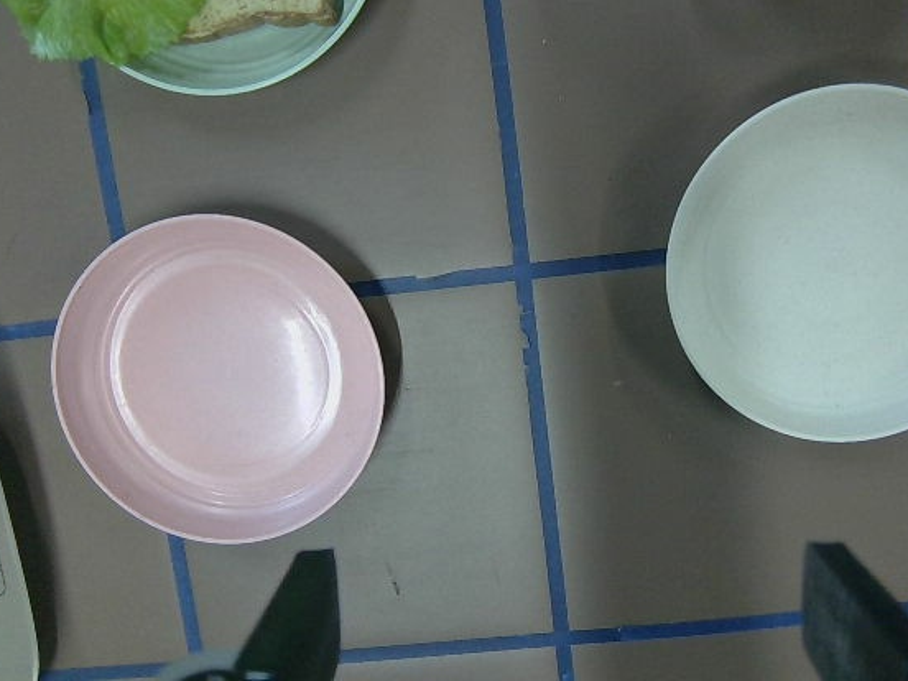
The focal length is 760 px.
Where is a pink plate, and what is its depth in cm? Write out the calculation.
Position in the image: (217, 380)
Endpoints: (53, 379), (382, 379)
Apparent span = 382 - 53 = 329 px
Actual span ≈ 20.1 cm
Depth = focal length · actual span / apparent span = 760 · 20.1 / 329 = 46.4 cm
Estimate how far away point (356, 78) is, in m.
0.449
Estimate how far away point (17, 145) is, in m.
0.465
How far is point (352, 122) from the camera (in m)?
0.454
